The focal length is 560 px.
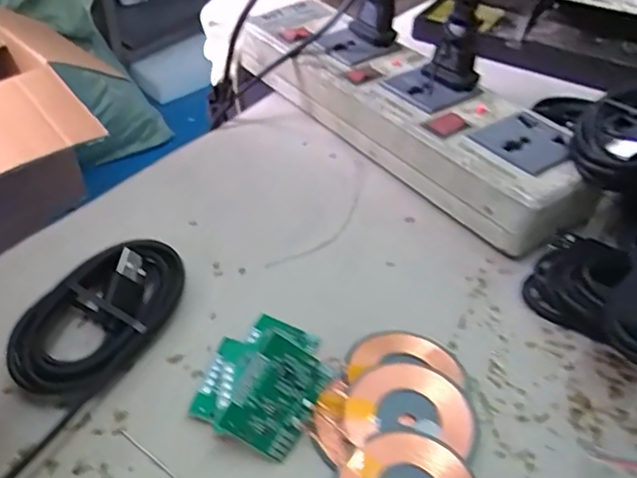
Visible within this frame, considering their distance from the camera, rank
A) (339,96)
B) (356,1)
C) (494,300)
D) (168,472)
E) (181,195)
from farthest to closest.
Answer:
(356,1) > (339,96) > (181,195) > (494,300) > (168,472)

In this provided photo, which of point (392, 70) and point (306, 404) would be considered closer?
point (306, 404)

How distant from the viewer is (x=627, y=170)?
0.23m

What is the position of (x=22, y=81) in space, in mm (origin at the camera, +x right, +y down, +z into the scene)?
(-459, -244, 852)

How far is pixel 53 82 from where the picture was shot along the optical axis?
871mm

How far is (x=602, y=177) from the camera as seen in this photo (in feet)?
0.76

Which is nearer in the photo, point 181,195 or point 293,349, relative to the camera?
point 293,349

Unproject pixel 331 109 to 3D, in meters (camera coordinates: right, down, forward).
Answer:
(0.006, -0.066, 0.302)

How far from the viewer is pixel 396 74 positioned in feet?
0.98

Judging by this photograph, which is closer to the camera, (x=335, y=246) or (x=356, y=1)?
(x=335, y=246)

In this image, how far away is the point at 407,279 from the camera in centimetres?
23.4

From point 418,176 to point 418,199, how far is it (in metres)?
0.01

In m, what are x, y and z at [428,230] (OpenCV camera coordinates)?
(0.048, -0.003, 0.258)

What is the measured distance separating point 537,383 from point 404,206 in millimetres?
102

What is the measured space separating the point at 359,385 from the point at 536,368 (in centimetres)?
6.5

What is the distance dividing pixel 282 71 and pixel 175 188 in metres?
0.10

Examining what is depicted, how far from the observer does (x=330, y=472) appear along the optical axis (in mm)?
169

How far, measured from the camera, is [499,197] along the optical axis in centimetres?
23.6

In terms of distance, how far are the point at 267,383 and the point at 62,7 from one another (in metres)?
1.44

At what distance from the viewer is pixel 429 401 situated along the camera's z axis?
0.18 metres

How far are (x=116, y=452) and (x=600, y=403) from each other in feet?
0.53

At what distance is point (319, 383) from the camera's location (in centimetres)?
17.7

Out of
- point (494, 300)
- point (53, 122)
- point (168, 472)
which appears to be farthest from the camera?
point (53, 122)
